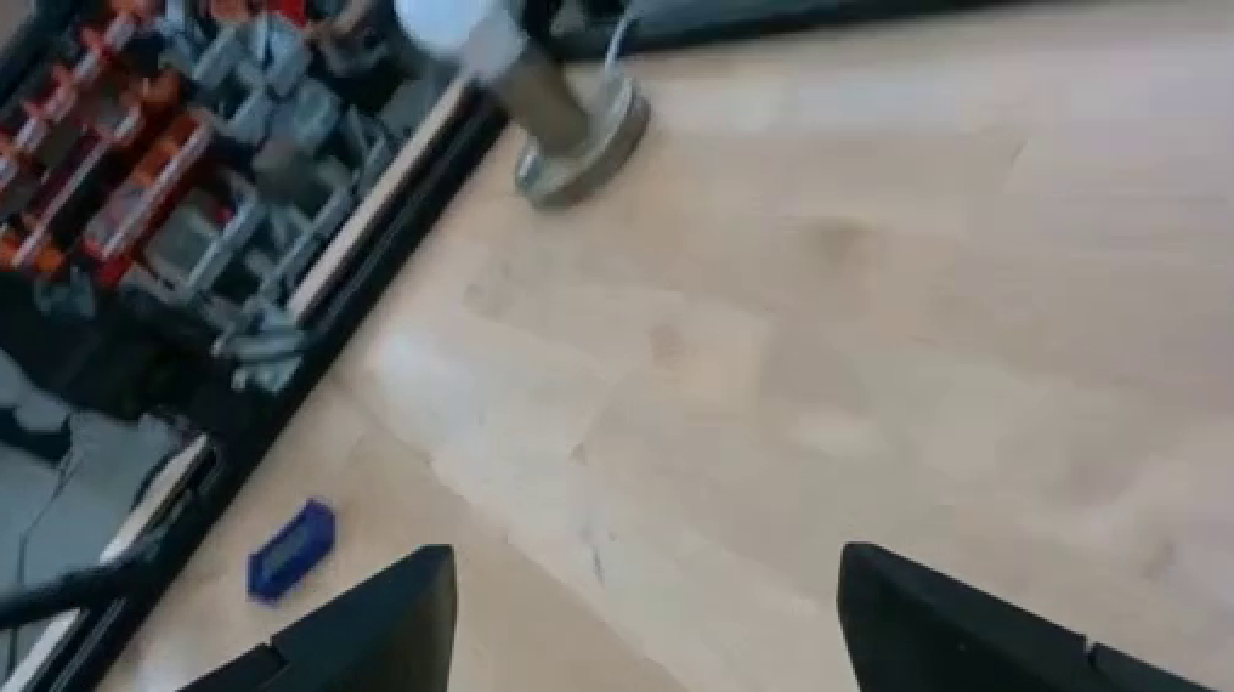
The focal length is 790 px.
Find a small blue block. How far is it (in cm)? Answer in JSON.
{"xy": [287, 557], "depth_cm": 46.1}
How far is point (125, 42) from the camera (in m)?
1.79
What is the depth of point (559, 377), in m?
0.40
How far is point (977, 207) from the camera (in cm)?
28.4
